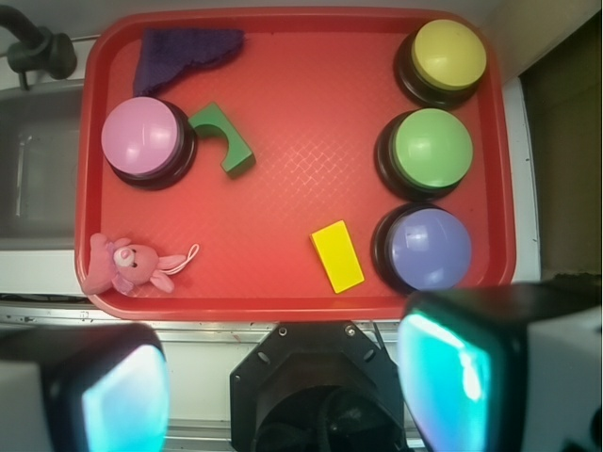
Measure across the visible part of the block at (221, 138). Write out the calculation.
Real size ≈ 6.6 cm
Opposite edges: (201, 110), (244, 169)
Apparent size = sqrt((244 - 201)^2 + (169 - 110)^2) = 73 px
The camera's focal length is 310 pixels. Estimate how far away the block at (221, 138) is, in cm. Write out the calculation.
Depth = focal length * real size / apparent size = 310 * 6.6 / 73 = 28.0 cm
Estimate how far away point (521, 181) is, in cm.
30.3
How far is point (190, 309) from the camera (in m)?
0.278
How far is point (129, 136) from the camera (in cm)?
26.5
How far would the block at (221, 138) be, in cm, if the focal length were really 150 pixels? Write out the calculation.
Depth = focal length * real size / apparent size = 150 * 6.6 / 73 = 13.6 cm
